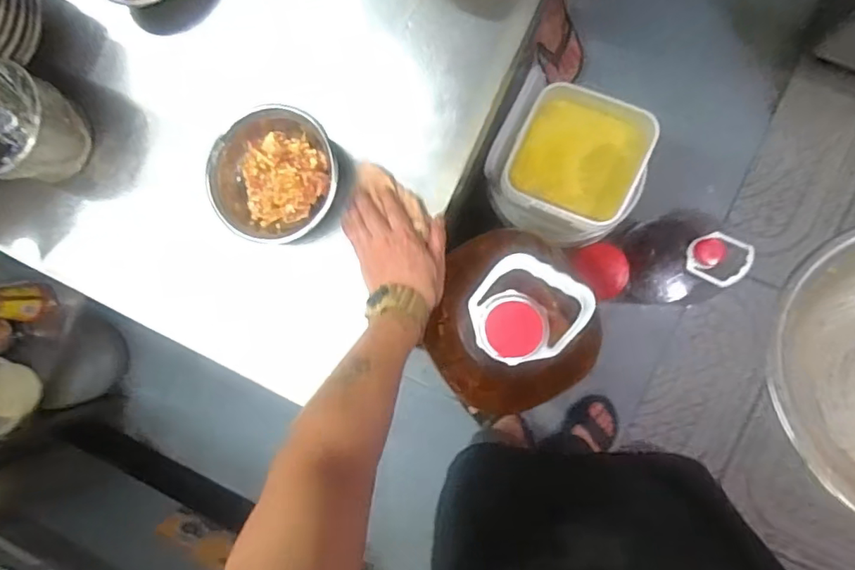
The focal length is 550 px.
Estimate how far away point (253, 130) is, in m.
0.72
